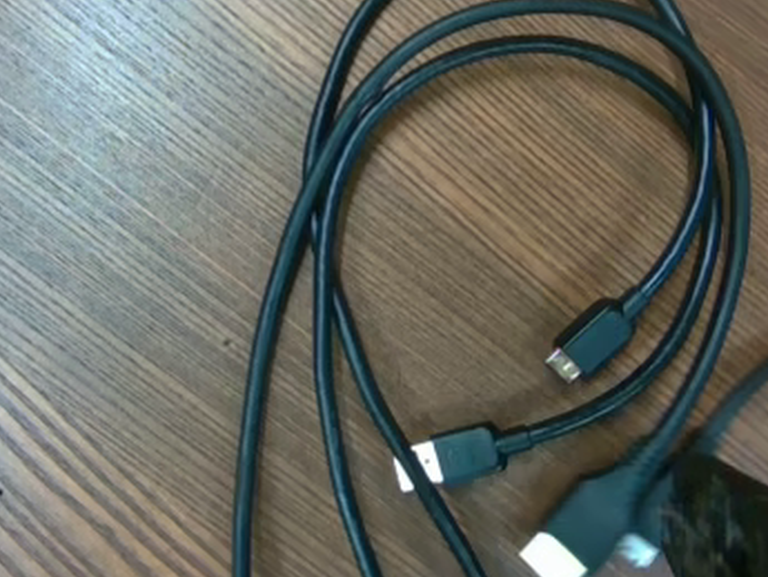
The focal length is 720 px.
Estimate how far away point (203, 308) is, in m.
0.22
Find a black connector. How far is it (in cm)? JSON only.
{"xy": [588, 344], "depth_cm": 21.4}
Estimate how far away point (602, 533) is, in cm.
21.2
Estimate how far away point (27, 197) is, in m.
0.22
